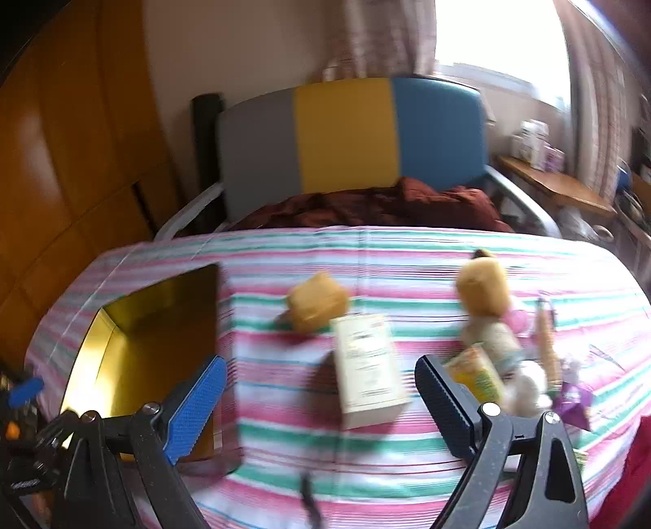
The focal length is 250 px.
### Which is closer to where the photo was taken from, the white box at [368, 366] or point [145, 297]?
the white box at [368, 366]

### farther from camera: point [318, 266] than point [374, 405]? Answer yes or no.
yes

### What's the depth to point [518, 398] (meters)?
0.149 m

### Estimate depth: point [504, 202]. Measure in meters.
1.034 m

